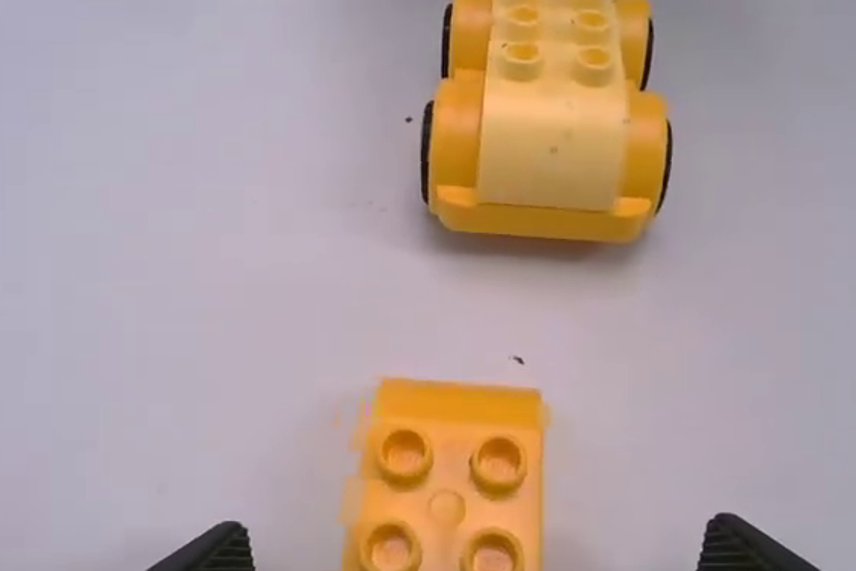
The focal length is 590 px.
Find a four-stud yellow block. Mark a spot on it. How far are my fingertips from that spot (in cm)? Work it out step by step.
Where the fingertips would meet: pixel (477, 550), depth ≈ 9.5 cm
Four-stud yellow block: pixel (444, 535), depth ≈ 9.0 cm
Ahead = object depth - fingertip depth = 9.0 - 9.5 = -0.5 cm
Right of the fingertips ≈ -0.5 cm
Down from the fingertips ≈ -0.4 cm
Distance = sqrt(ahead^2 + right^2 + down^2) = sqrt((-0.5)^2 + (-0.5)^2 + (-0.4)^2) = 0.8 cm
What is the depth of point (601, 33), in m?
0.139
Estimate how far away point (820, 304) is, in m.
0.150
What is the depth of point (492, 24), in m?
0.145
